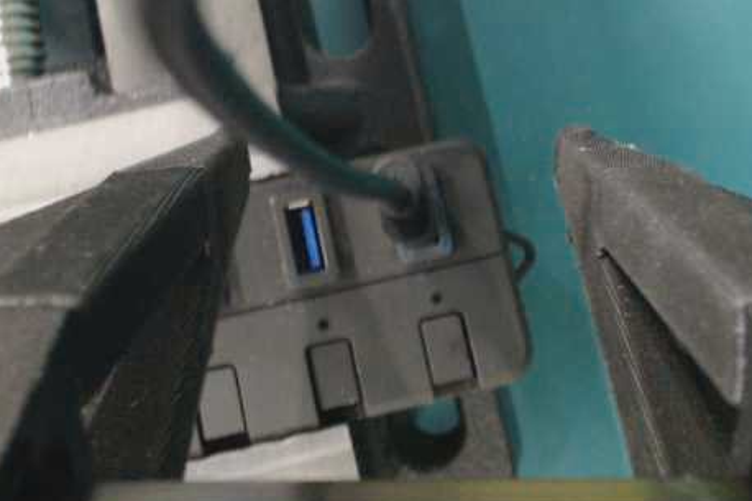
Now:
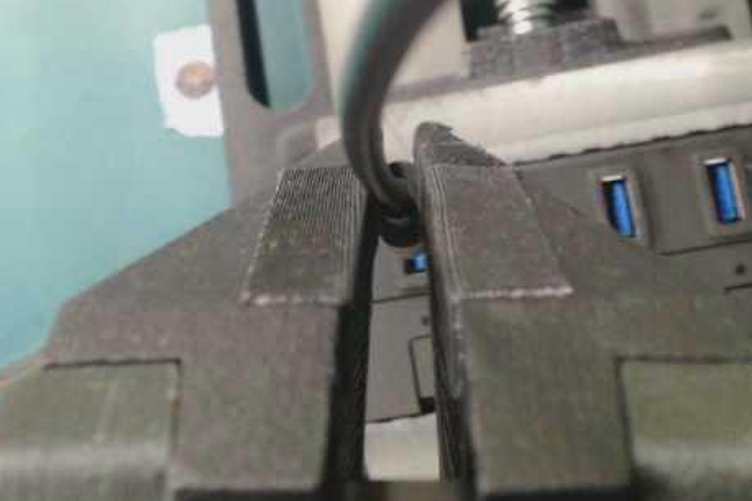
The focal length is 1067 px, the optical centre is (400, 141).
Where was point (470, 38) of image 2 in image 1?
out of view
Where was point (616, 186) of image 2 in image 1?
hidden
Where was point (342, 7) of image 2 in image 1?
out of view
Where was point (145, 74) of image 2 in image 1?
out of view
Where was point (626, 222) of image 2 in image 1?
hidden
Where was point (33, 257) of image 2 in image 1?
out of view
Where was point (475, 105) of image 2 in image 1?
out of view
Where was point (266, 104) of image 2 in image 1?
out of view
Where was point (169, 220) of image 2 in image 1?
out of view
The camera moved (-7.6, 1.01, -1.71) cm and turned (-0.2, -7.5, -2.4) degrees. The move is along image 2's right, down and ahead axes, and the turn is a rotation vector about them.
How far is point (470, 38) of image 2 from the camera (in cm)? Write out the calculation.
Match in image 1: out of view, so can't triangulate
Depth by eye ≈ 25.3 cm
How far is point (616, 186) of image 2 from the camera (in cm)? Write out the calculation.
Match in image 1: hidden, so can't triangulate
Depth by eye ≈ 21.3 cm
